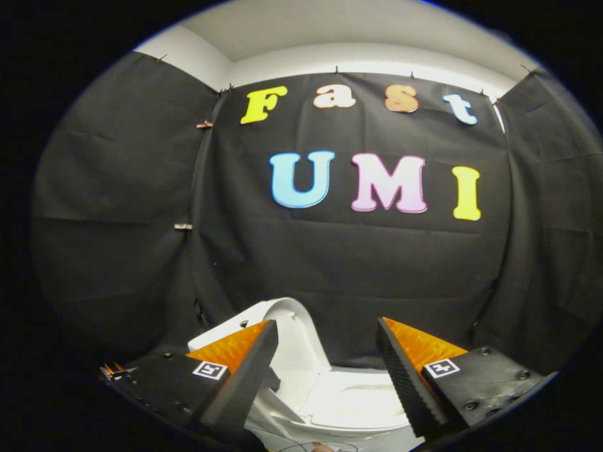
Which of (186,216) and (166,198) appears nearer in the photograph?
(166,198)

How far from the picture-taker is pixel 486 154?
0.704 m

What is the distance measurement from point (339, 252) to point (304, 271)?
0.637ft

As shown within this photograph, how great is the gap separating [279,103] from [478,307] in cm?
178.9

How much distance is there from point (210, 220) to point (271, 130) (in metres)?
0.680

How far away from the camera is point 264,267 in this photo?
0.994m

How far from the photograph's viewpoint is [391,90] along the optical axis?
89.3 centimetres

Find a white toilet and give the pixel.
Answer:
(355, 402)

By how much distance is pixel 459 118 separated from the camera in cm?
75.8

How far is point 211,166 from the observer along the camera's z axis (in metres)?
1.144

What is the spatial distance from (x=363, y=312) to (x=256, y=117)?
141.6 cm

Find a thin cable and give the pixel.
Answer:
[311, 447]

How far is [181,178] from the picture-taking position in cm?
104.1

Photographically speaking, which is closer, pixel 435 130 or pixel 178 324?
pixel 435 130

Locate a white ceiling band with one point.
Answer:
(362, 53)

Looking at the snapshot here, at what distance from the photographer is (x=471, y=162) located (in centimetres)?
73.9

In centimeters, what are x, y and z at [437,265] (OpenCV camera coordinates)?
(61.0, 20.5, 76.9)

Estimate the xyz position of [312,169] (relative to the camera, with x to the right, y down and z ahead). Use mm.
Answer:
(47, -318, 969)

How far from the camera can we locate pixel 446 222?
0.768 m
